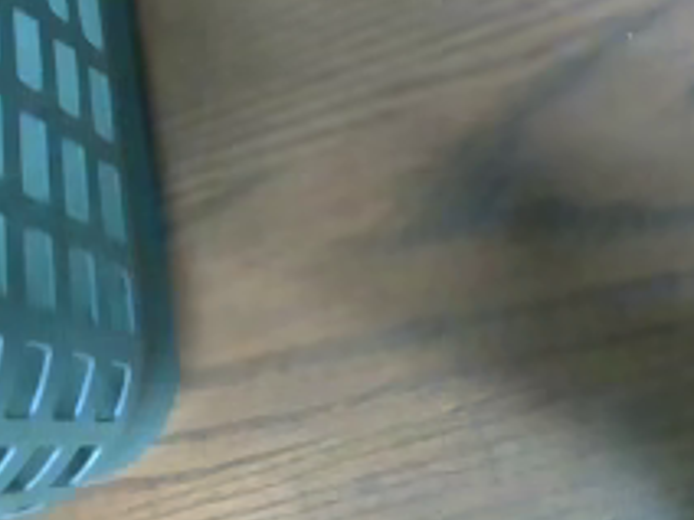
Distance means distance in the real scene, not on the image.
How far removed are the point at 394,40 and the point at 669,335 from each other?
0.444 feet

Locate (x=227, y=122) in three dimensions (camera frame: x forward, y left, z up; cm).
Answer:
(39.7, 4.6, 5.2)

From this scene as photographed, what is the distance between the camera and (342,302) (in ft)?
1.19

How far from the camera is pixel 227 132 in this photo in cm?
39.6

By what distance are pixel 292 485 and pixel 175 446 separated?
0.157 feet

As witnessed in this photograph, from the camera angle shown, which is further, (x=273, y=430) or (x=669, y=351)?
(x=273, y=430)

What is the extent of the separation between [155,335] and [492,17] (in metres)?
0.16

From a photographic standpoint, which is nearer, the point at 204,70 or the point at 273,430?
the point at 273,430

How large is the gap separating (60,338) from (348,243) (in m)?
0.11

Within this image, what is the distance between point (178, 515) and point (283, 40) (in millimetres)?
174

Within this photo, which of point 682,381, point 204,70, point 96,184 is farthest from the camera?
point 204,70

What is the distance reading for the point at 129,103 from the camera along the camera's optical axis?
38.9 cm

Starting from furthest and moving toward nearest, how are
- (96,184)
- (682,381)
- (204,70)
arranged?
(204,70) > (96,184) > (682,381)

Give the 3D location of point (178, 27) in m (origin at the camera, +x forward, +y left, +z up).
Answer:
(0.416, 0.068, 0.093)

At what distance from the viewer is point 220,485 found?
14.54 inches

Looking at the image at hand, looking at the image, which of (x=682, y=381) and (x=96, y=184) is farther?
(x=96, y=184)

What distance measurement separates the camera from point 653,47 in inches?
13.28

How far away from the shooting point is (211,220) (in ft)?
1.28

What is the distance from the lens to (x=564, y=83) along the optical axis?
34.6 centimetres

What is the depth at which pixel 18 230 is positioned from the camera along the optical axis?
0.962ft

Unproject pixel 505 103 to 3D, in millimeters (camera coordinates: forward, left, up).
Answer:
(354, -51, 52)

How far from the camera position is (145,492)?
381mm

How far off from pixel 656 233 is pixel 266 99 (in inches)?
5.78
